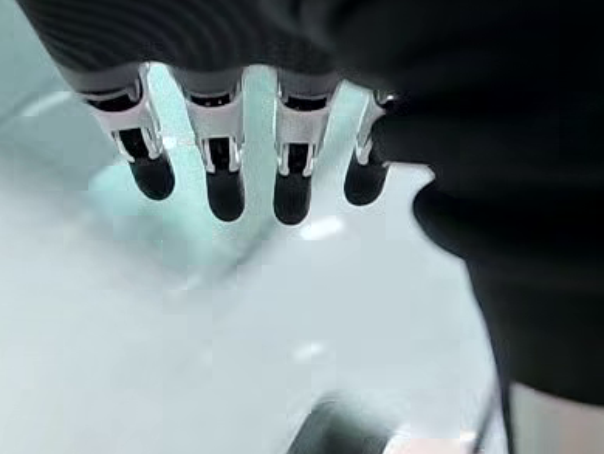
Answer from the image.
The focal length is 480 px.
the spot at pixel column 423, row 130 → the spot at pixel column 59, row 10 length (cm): 5.8
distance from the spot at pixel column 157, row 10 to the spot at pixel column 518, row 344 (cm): 7.1
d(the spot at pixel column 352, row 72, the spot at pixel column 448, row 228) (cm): 2.5
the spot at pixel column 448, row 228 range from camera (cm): 6.8
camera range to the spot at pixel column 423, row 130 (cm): 6.4
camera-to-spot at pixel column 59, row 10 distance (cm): 7.8
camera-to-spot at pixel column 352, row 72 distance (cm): 7.1
